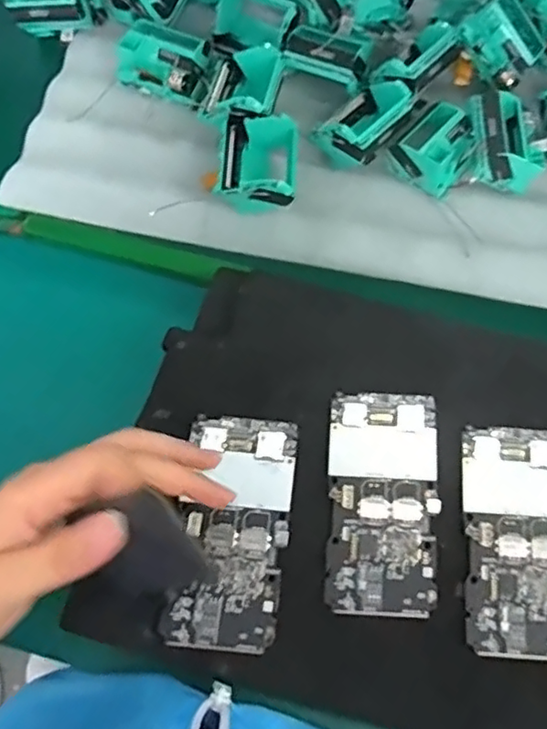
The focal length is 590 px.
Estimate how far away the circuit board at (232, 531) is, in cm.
34.9
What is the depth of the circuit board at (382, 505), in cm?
36.1
